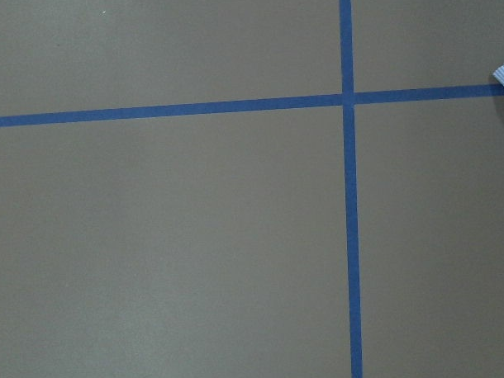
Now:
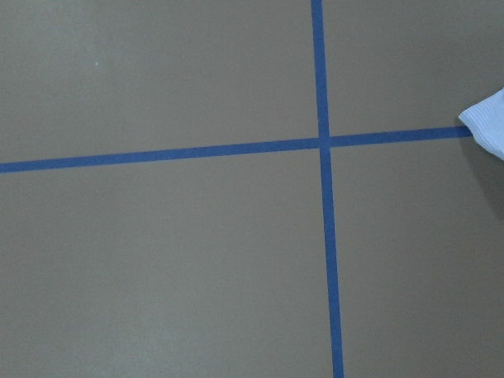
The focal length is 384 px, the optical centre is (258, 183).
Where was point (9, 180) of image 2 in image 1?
[11, 134]
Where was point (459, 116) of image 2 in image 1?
[494, 73]
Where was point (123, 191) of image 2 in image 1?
[132, 148]
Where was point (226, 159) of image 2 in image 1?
[242, 115]
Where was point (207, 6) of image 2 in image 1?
out of view
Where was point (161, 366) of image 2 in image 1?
[169, 330]
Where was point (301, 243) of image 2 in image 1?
[319, 206]
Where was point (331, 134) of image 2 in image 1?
[356, 91]
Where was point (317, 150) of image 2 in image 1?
[340, 107]
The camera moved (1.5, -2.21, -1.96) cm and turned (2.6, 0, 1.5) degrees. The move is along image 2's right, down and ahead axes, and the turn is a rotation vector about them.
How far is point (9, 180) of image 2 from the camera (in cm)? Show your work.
Match in image 1: (11, 134)
Lens distortion: small
Without the rotation = (11, 134) rotated by (-2.6, 0, -1.5) degrees = (11, 158)
Parallax in y = 158 - 180 = -22 px
Pixels from centre = 158 - 183 = -25 px
Depth = (focal length * move down - pixels from centre * move ahead) / parallax = (384 * (-2.21) - (-25) * (-1.96)) / (-22) = (-848.64 - 49) / (-22) = -897.64 / (-22) = 40.8 cm
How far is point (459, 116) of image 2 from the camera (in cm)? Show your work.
Match in image 1: (494, 73)
Lens distortion: small
Without the rotation = (494, 73) rotated by (-2.6, 0, -1.5) degrees = (488, 86)
Parallax in y = 86 - 116 = -30 px
Pixels from centre = 86 - 183 = -97 px
Depth = (focal length * move down - pixels from centre * move ahead) / parallax = (384 * (-2.21) - (-97) * (-1.96)) / (-30) = (-848.64 - 190.12) / (-30) = -1038.76 / (-30) = 34.6 cm
